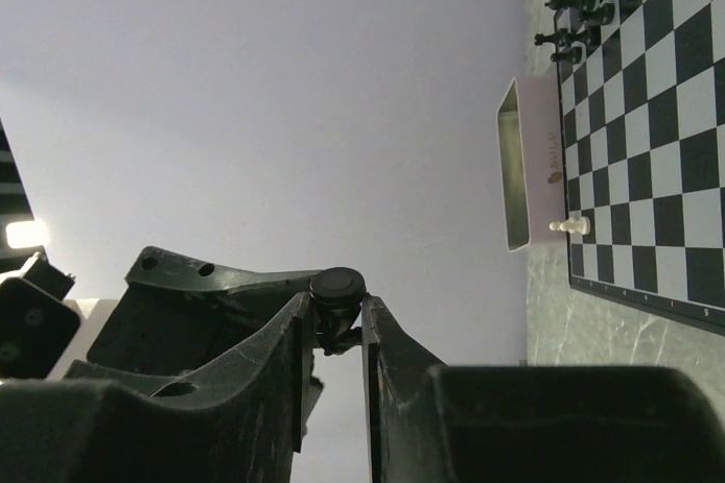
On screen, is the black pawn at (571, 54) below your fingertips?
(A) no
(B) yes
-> A
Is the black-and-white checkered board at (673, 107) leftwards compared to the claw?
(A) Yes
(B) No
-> B
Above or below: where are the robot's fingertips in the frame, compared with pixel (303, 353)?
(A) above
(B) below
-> A
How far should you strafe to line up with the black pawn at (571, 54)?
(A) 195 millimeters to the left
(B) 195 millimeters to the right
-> B
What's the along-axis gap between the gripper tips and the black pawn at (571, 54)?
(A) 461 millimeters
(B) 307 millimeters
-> B
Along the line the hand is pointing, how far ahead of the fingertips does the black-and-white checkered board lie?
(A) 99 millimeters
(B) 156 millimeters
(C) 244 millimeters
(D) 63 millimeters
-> B
